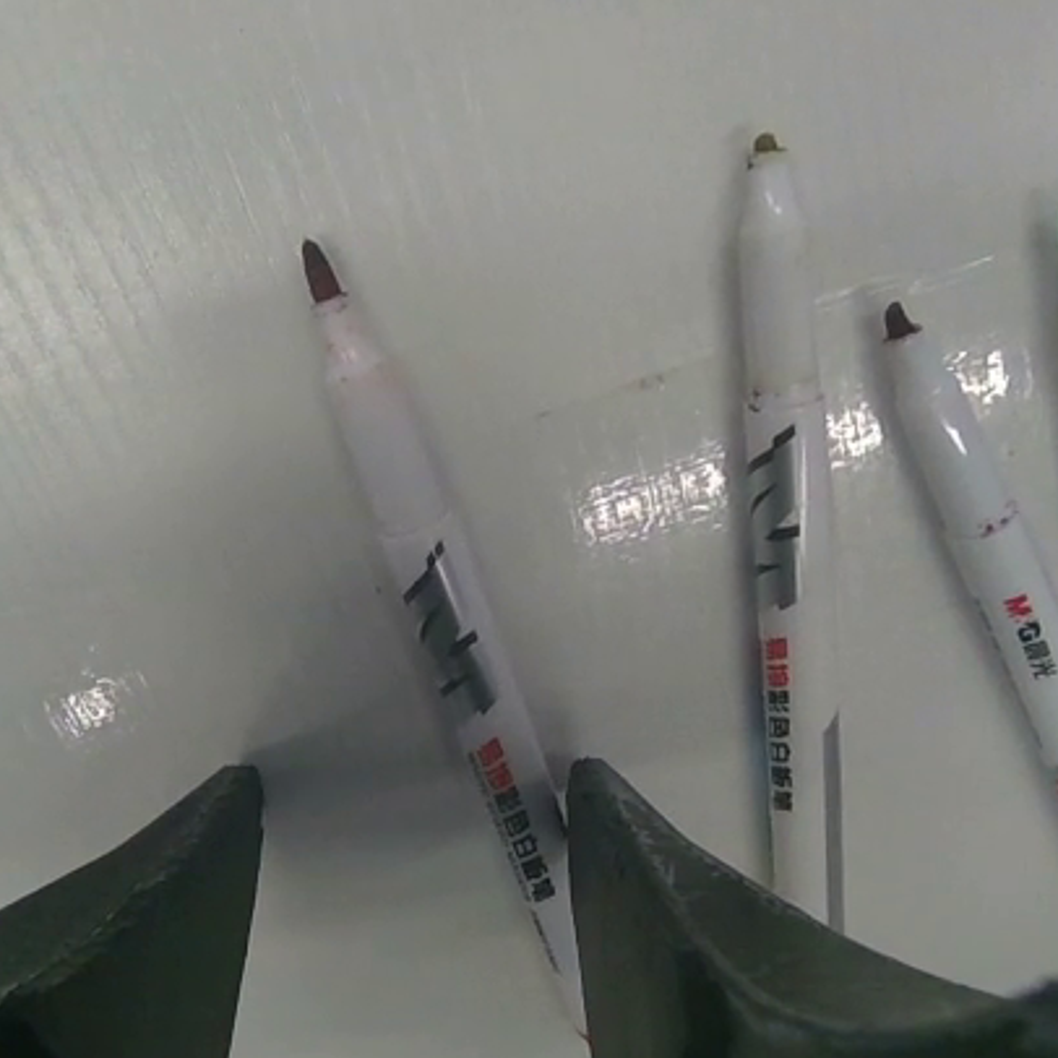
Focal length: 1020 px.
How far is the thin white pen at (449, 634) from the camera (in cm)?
14.6
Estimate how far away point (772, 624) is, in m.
0.138
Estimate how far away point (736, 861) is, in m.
0.162
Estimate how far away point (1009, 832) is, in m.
0.164
